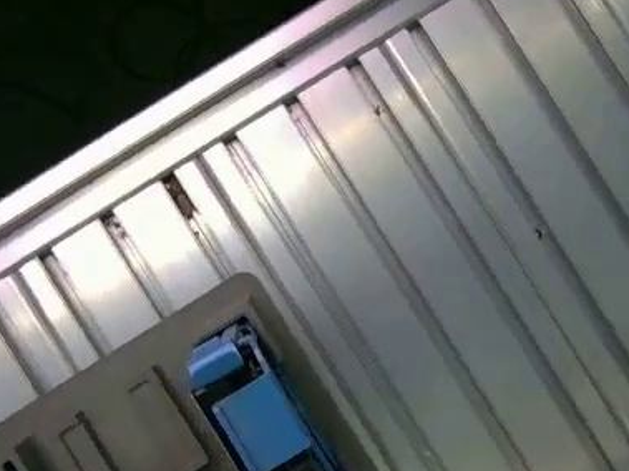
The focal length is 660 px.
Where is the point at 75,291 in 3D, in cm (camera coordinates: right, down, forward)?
(-13.2, 3.1, 35.2)

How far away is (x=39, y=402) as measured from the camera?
339mm

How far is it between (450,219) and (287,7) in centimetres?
94.7

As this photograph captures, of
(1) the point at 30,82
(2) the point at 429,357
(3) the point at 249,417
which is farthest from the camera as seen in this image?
(1) the point at 30,82

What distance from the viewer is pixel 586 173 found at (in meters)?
0.381

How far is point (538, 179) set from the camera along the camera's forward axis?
377mm

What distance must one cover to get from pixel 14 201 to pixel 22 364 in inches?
3.56

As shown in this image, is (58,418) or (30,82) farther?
(30,82)

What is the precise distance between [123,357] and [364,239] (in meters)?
0.146

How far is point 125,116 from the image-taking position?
3.873 feet

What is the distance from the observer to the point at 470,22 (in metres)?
0.379

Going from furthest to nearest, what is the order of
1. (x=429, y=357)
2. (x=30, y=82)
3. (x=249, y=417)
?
(x=30, y=82) > (x=429, y=357) > (x=249, y=417)

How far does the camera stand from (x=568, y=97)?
1.252 ft

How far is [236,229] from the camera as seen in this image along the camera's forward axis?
36.3 centimetres

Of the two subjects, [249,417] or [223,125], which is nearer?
[249,417]

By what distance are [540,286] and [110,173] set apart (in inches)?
9.78

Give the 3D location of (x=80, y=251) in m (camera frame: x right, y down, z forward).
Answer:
(-0.130, 0.009, 0.354)

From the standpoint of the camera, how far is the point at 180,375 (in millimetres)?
344

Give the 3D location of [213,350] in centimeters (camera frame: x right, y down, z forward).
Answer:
(-3.2, 3.6, 20.1)

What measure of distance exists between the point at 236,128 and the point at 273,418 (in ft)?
0.677

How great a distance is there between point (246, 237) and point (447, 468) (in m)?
0.168

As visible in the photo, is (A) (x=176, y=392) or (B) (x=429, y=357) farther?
(B) (x=429, y=357)

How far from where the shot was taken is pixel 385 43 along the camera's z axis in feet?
1.230
